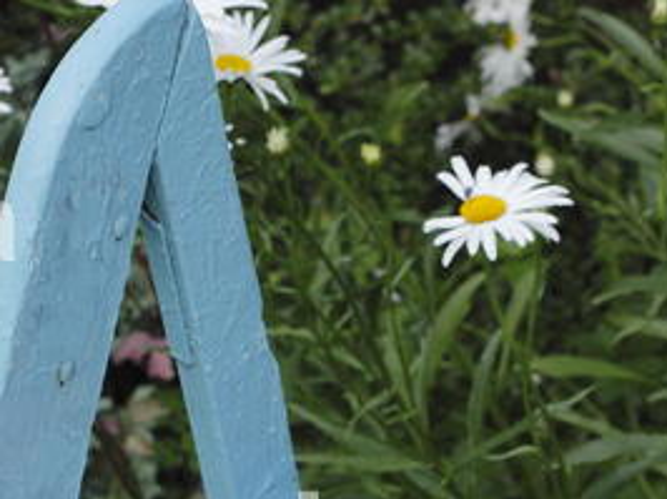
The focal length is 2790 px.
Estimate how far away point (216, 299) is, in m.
1.485
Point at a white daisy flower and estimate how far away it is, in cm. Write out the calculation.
Pixel: (495, 209)
Edge pixels: (425, 224), (567, 196)
Apparent span = √((567 - 425)² + (224 - 196)²) = 145 px
Physical span ≈ 8.5 cm
Depth = focal length · physical span / apparent span = 2790 · 8.5 / 145 = 163.6 cm
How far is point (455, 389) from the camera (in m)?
2.296
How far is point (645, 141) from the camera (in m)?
1.935
